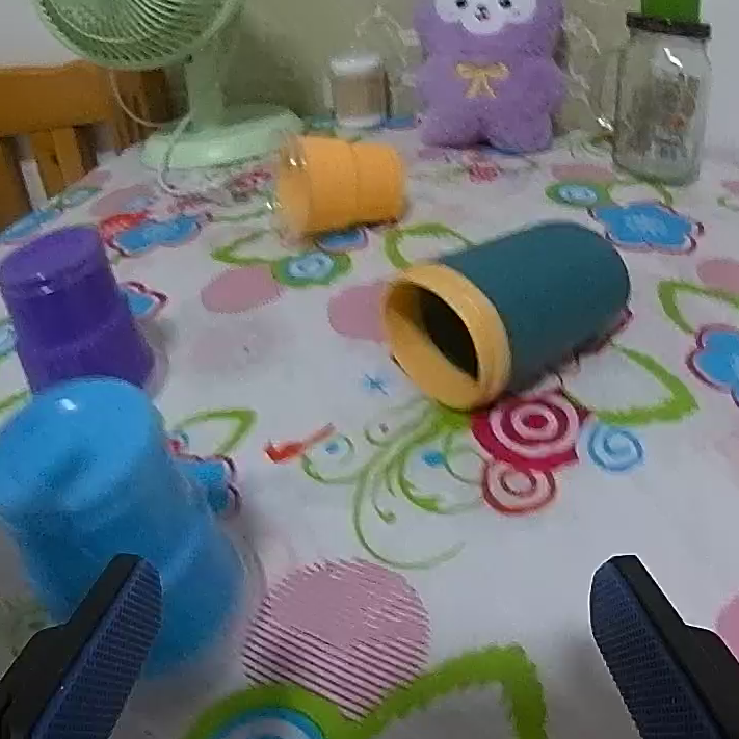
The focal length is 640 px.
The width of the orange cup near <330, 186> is 59 millimetres.
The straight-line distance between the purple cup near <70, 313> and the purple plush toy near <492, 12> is 451 millimetres.
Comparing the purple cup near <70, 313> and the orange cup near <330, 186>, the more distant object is the orange cup.
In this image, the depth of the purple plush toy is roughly 490 millimetres.
